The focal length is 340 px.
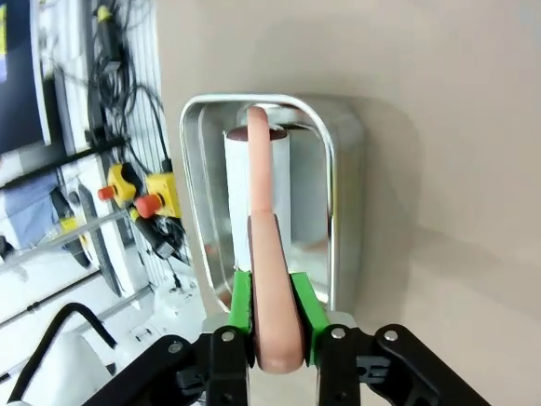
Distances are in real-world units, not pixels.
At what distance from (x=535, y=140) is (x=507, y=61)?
1.65 inches

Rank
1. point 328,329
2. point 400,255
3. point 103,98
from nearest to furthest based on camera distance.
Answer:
point 328,329, point 400,255, point 103,98

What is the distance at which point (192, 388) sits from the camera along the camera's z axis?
10.4 cm

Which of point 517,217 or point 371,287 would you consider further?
point 371,287

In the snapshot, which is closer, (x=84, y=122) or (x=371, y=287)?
(x=371, y=287)

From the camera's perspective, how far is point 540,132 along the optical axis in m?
0.13

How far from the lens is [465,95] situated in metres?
0.15

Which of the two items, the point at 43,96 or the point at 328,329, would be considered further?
the point at 43,96

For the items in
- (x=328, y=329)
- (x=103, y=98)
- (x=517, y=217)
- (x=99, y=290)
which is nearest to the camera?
(x=328, y=329)

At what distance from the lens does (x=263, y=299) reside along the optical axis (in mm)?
133

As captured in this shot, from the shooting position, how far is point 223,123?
9.83 inches

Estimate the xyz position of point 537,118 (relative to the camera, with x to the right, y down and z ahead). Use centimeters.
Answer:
(13.3, -4.3, 12.7)

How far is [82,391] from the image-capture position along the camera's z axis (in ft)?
1.56

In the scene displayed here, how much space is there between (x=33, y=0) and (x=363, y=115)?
942mm

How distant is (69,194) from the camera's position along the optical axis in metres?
1.19

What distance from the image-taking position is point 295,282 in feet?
0.48

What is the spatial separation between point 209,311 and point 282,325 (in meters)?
0.34

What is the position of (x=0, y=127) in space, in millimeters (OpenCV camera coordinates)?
(-721, -205, 675)

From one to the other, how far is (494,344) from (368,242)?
0.12 m

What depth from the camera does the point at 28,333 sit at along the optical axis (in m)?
1.56

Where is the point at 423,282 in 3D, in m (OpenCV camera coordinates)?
(0.103, 0.053, 0.207)

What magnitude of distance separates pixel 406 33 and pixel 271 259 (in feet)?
0.46

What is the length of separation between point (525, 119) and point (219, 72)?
0.751 feet
